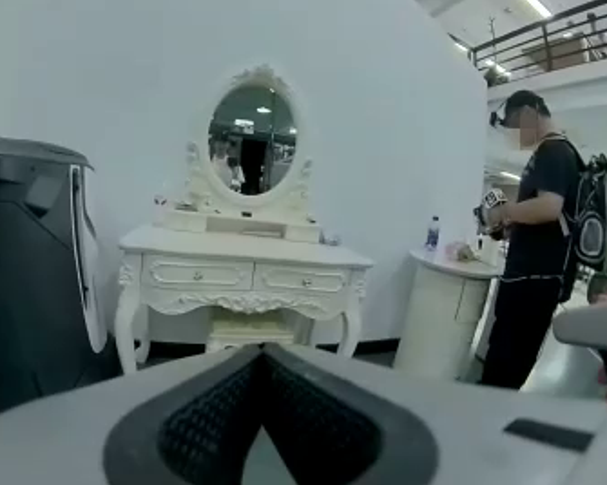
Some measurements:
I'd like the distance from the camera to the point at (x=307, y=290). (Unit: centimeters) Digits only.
106.6
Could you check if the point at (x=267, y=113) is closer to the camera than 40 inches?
no
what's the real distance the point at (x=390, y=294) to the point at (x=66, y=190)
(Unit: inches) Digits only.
70.5
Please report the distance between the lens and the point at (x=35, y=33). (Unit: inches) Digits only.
26.9
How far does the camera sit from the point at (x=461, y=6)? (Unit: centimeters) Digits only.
348.2
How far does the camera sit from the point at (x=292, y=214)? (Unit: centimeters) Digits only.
139.7
